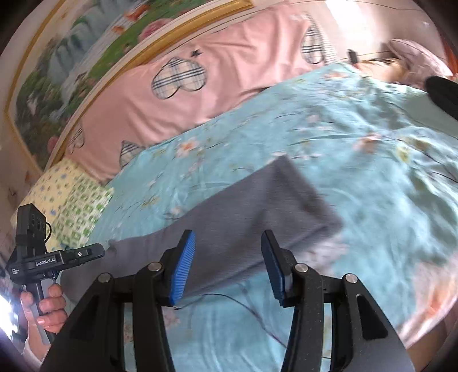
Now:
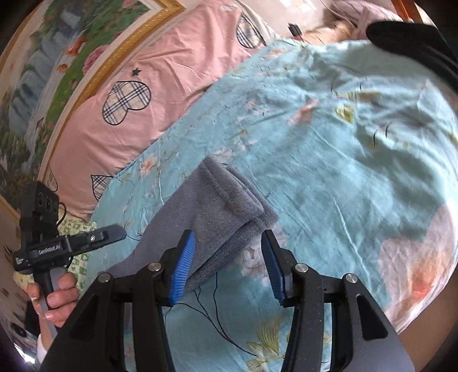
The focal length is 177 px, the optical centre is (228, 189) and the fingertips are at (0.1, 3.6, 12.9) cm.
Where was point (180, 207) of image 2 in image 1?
[244, 197]
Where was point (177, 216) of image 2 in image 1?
[239, 205]
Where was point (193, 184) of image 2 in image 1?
[266, 179]
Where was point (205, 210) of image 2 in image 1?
[278, 206]
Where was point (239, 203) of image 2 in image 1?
[320, 207]
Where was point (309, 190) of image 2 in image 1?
[369, 211]
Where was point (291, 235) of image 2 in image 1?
[350, 245]
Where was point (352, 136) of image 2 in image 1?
[405, 175]
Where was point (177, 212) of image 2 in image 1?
[240, 201]
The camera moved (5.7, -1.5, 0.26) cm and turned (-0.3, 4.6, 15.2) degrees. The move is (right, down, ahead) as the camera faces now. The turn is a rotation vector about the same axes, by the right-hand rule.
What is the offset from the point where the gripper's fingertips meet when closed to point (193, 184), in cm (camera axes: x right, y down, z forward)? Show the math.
Match in image 1: (266, 179)
Lens distortion: small
With the camera's turn undone = (266, 179) rotated by (0.3, -4.6, -15.2) degrees = (248, 171)
Disparity in x = 248 - 193 = 55 px
Pixels from centre = 248 - 228 = 20 px
Depth = (focal length * move right - pixels from centre * move ahead) / disparity = (177 * 5.7 - 20 * 0.26) / 55 = (1008.9 - 5.2) / 55 = 1003.7 / 55 = 18.2 cm
Right of the camera = (x - centre x) * depth / focal length = (193 - 228) * 18.2 / 177 = -3.6 cm
Down from the camera = (y - centre y) * depth / focal length = (184 - 189) * 18.2 / 177 = -0.5 cm
From the fingertips = (right, down, depth) - fingertips = (-3.6, -0.5, 18.2) - (0.1, 3.6, 12.9) = (-3.7, -4.1, 5.3) cm
Is that point where the fingertips would close? no
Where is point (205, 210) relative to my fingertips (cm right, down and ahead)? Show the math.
Match in image 1: (278, 206)
Lens distortion: small
With the camera's turn undone = (278, 206) rotated by (0.3, -4.6, -15.2) degrees = (266, 193)
Disparity in x = 266 - 205 = 61 px
Pixels from centre = 266 - 228 = 38 px
Depth = (focal length * move right - pixels from centre * move ahead) / disparity = (177 * 5.7 - 38 * 0.26) / 61 = (1008.9 - 9.88) / 61 = 999.02 / 61 = 16.4 cm
Right of the camera = (x - centre x) * depth / focal length = (205 - 228) * 16.4 / 177 = -2.1 cm
Down from the camera = (y - centre y) * depth / focal length = (210 - 189) * 16.4 / 177 = 1.9 cm
From the fingertips = (right, down, depth) - fingertips = (-2.1, 1.9, 16.4) - (0.1, 3.6, 12.9) = (-2.2, -1.7, 3.5) cm
Is that point where the fingertips would close? no
